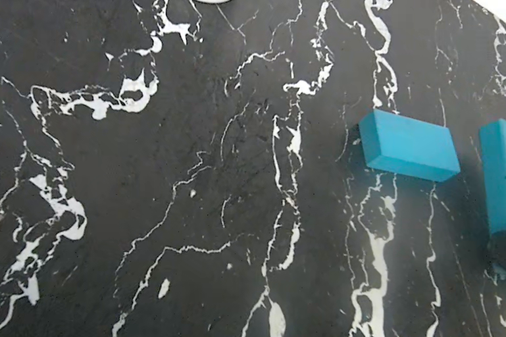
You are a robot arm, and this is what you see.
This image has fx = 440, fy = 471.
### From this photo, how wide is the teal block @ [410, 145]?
3.2 cm

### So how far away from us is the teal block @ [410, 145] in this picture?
25.5 cm

